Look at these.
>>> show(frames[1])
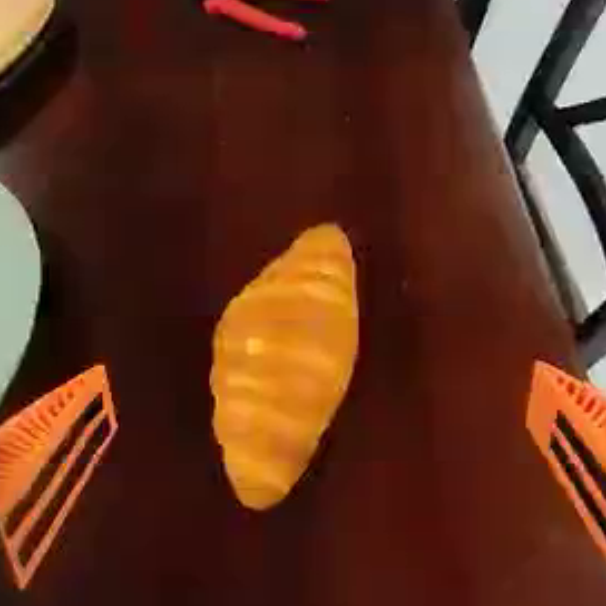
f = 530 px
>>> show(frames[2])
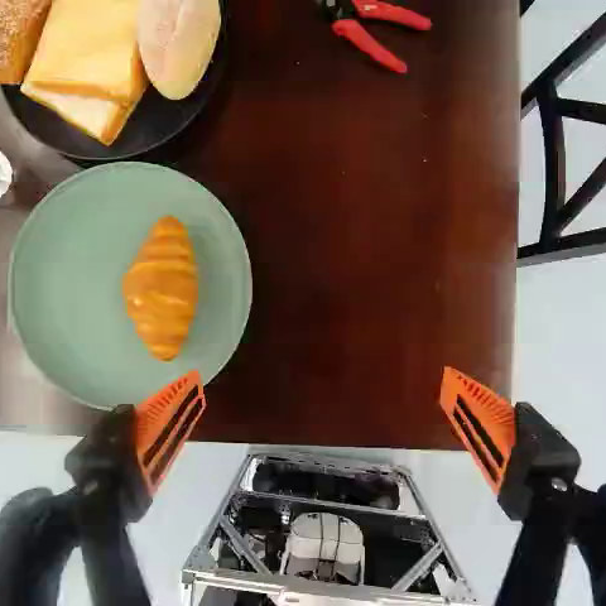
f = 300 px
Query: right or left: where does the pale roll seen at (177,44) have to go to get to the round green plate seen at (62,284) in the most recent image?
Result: left
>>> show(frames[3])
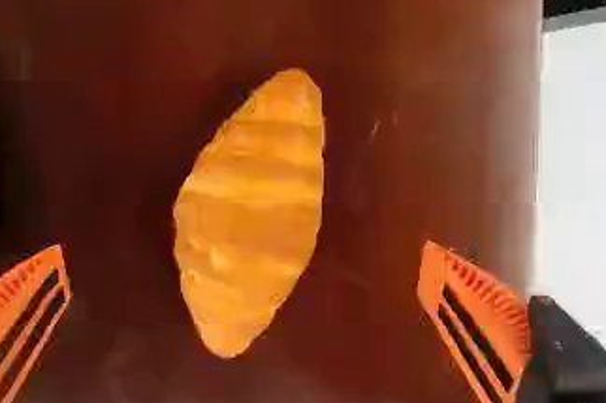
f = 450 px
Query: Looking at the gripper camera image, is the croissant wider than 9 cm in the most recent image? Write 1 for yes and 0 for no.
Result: 0
